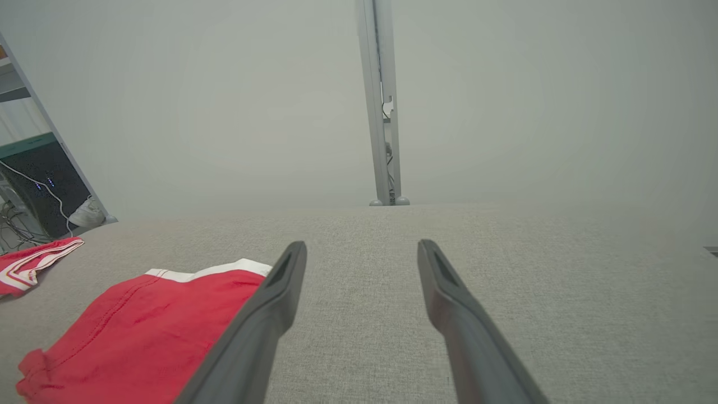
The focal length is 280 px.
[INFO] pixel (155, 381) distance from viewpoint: 0.196 m
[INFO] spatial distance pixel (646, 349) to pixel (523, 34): 0.594 m
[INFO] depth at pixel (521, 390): 0.056 m
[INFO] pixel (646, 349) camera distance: 0.202 m
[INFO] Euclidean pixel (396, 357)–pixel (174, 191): 0.930 m
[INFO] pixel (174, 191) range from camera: 0.883 m
